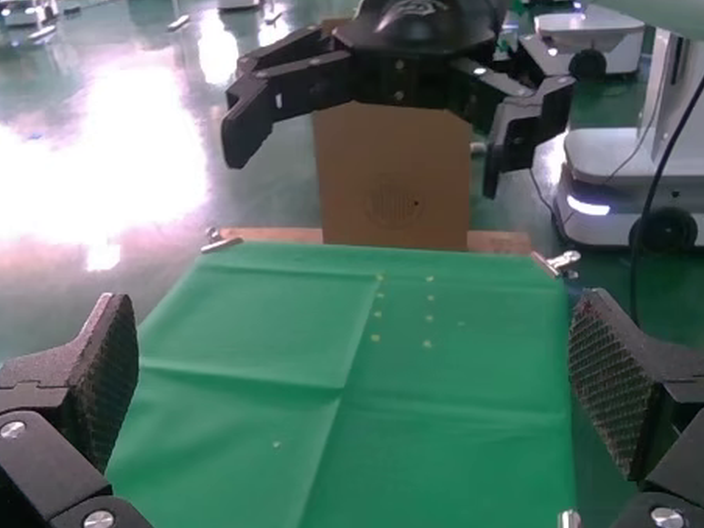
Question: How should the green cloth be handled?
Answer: Unclip it first, then lift gently.

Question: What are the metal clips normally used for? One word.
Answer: Fastening

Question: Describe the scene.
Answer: A green cloth with fold creases and a few small pale spots is spread out and clipped at its corners, with black gripper parts around it. Behind it stands a plain brown panel or box. The background shows a shiny green floor with bright reflections and white wheeled machines.

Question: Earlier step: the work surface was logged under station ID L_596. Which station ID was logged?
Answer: L_596

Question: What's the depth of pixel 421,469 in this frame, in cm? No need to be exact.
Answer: 69

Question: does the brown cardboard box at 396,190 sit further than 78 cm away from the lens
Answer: yes

